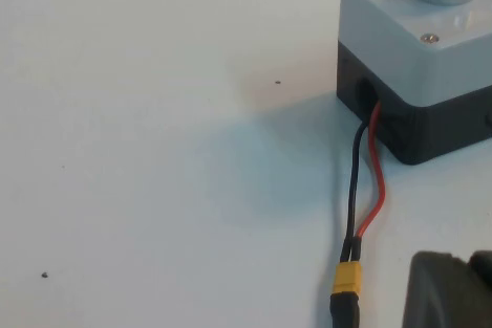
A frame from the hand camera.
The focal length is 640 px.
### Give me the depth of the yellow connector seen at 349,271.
10.2 inches

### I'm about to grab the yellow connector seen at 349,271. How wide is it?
0.4 inches

